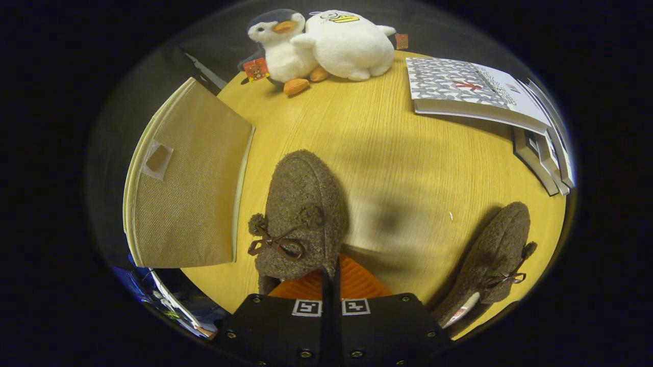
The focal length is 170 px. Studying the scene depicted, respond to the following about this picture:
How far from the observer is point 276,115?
0.27m

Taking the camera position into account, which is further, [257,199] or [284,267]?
[257,199]

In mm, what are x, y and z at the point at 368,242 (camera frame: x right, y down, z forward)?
(44, 71, 184)

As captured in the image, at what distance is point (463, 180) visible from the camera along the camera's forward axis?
0.533 feet

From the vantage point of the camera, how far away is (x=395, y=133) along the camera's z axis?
0.20 meters

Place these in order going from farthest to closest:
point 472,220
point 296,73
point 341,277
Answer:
point 296,73, point 472,220, point 341,277

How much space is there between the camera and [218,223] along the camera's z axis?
0.625 feet

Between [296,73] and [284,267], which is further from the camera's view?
[296,73]

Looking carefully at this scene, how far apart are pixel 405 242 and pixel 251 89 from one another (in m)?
0.51

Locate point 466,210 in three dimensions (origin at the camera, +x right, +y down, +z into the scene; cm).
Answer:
(16.6, 2.9, 15.5)

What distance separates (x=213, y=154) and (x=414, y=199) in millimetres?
264

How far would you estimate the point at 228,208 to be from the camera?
21.6 centimetres

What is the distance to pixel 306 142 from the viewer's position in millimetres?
236

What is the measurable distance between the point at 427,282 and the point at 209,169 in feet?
1.05

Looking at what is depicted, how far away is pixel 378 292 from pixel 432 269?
12.8cm

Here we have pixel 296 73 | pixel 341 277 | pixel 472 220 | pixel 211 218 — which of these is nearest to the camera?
pixel 341 277

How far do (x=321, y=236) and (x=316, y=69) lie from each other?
316mm

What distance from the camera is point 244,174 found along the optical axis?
10.04 inches

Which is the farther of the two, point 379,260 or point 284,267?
point 379,260

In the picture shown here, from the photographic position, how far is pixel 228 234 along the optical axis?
210mm

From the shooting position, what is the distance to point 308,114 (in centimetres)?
24.8

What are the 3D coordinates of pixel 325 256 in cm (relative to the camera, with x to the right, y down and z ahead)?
(-0.4, 5.4, 11.1)

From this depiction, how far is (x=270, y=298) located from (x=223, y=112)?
25.7 cm
